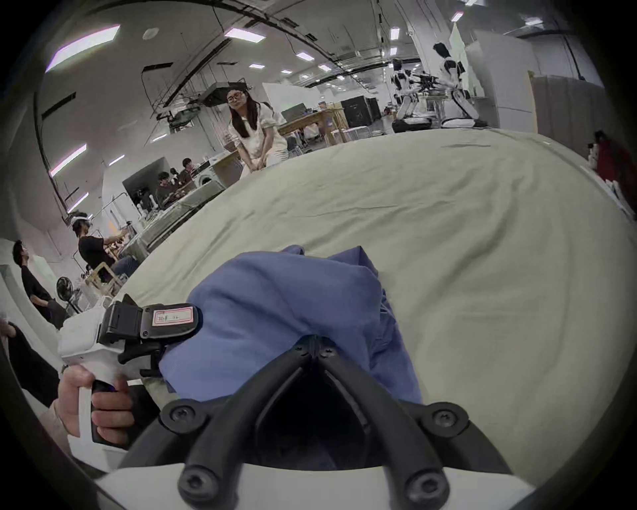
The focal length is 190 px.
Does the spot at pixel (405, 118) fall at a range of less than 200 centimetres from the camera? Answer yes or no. No
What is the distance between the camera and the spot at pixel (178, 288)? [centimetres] 29.1 centimetres
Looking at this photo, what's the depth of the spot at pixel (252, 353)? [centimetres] 10.6 centimetres
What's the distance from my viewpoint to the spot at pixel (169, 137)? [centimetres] 459.8 centimetres
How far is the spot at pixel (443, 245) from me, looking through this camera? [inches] 6.5 inches
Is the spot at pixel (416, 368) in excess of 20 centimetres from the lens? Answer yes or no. No
